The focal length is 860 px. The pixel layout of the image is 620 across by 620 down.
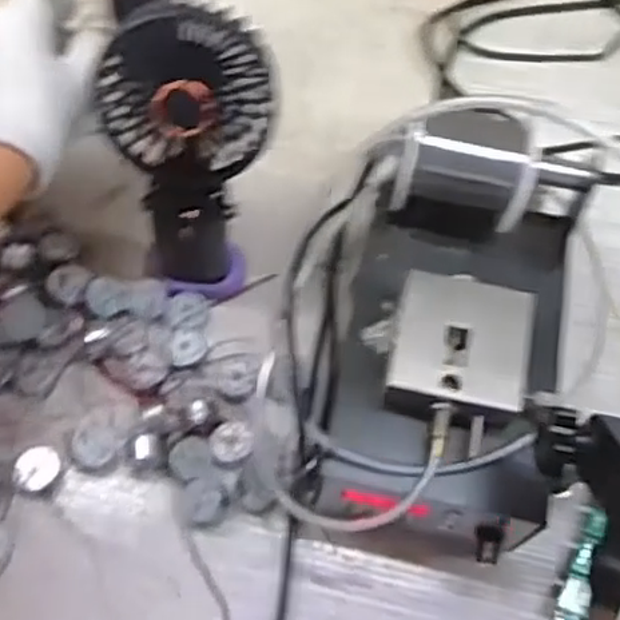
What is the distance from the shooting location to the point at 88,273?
50.9cm

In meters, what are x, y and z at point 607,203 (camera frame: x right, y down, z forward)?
(0.190, -0.068, 0.556)

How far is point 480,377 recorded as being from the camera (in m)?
0.412

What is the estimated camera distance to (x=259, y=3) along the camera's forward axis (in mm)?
632

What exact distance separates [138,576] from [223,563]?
4.5 cm

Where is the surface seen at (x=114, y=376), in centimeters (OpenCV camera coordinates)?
(-11.4, 3.9, 49.4)

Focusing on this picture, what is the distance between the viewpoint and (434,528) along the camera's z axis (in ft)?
1.458

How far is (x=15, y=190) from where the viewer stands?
0.404 metres

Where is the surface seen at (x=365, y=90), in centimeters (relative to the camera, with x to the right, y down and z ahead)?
(4.0, -16.1, 63.1)

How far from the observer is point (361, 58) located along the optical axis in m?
0.628

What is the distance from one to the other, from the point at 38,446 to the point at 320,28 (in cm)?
36.3

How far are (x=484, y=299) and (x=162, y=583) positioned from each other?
0.219 m

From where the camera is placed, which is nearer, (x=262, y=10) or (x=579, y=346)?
(x=579, y=346)

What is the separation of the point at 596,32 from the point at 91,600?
0.521 metres

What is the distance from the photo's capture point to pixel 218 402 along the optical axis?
19.26 inches

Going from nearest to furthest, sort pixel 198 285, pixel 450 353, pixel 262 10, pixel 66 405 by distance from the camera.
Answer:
pixel 450 353 < pixel 66 405 < pixel 198 285 < pixel 262 10

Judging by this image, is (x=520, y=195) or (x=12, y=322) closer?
(x=520, y=195)

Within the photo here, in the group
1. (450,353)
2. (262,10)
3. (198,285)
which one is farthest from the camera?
(262,10)

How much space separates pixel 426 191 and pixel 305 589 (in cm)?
21.7

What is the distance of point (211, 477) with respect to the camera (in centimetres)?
46.5

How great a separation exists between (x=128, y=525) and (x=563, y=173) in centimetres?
28.8

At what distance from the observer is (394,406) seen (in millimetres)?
424

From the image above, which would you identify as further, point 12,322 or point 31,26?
point 12,322
